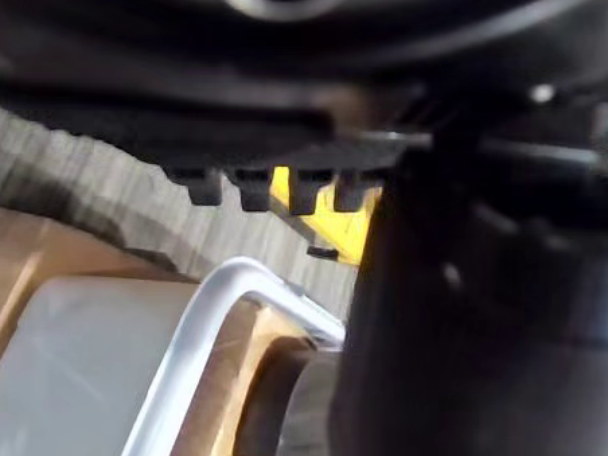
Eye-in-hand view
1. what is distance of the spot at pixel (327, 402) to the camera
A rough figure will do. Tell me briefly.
I'd say 16 inches.
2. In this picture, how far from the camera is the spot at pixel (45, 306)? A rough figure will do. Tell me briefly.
That's 19 inches.
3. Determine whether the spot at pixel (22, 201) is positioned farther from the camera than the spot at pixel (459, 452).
yes
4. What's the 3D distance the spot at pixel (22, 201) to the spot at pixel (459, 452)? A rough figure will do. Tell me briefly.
Around 32 inches, point to point.
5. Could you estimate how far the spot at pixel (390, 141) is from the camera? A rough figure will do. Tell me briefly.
2 inches, roughly.
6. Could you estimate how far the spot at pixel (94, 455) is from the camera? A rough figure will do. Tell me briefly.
That's 12 inches.
